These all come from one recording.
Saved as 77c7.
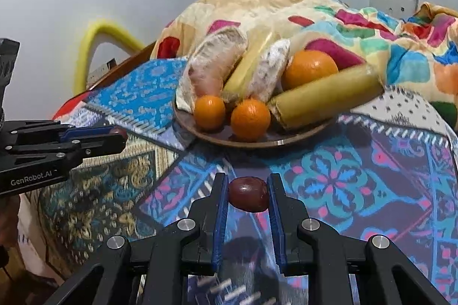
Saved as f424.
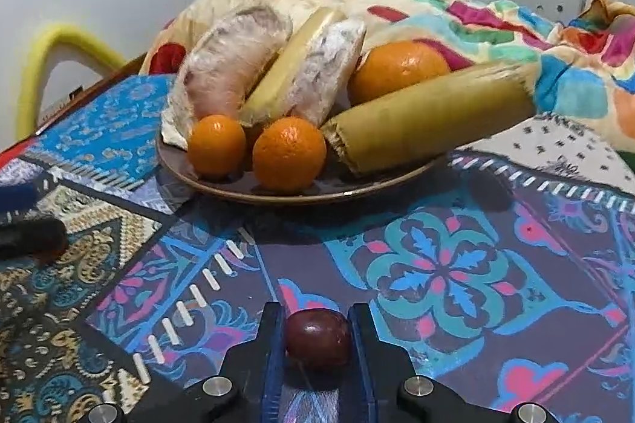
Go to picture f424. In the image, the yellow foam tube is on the left.
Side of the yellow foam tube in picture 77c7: right.
